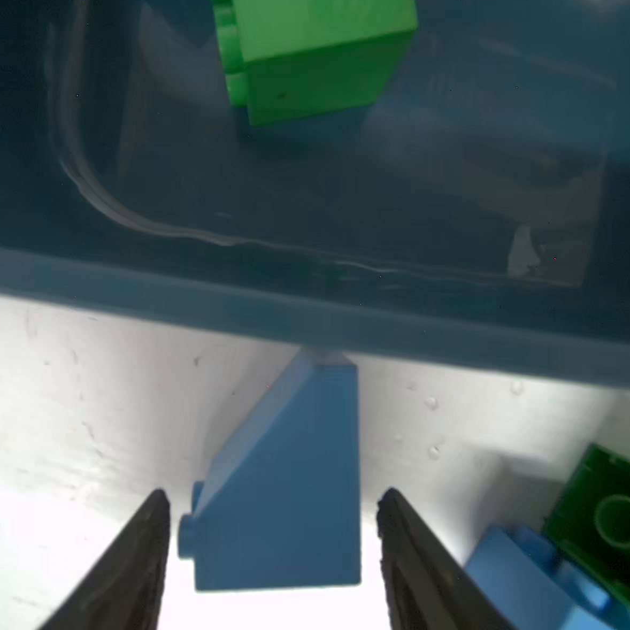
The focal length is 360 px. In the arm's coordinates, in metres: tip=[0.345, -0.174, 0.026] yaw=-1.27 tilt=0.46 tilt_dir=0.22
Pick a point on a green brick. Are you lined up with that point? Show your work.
Green brick: pixel (316, 49)
Going straight down, the gripper lands at: (266, 474)
Offset right in the image ≈ 0.011 m
Offset up in the image ≈ 0.101 m
Image right, in the arm's axes = (cos(yaw), sin(yaw)) = (cos(-1.27), sin(-1.27)) = (0.296, -0.955)
Image up, in the arm's axes = (-sin(yaw), cos(yaw)) = (0.955, 0.296)
Move = offset right · image right + offset up · image up = 0.011 · (0.296, -0.955) + 0.101 · (0.955, 0.296) = (0.100, 0.019) m
Goal = tip + move = (0.345, -0.174) + (0.100, 0.019) = (0.445, -0.155) m
Length of the move = √(0.100² + 0.019²) = 0.102 m
Lined up (within 0.02 m)? 0.102 ≥ 0.02, so no
